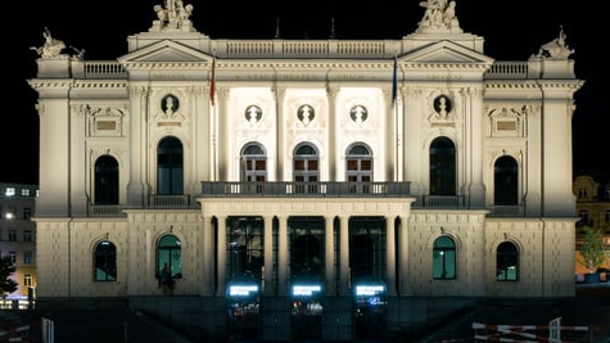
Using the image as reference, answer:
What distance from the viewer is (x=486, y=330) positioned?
79425 millimetres

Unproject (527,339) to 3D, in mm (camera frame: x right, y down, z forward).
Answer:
(9937, 7525, 75470)

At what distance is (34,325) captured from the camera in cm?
7844

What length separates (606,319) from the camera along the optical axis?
239ft

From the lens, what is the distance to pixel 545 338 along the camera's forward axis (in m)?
73.1

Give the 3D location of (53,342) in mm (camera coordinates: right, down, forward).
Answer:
(-11341, 7696, 76300)

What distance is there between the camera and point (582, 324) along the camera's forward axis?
7768 cm

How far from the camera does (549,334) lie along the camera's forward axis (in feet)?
258

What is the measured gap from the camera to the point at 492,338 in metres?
72.1

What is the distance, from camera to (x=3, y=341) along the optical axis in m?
72.5

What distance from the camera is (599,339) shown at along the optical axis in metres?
70.3
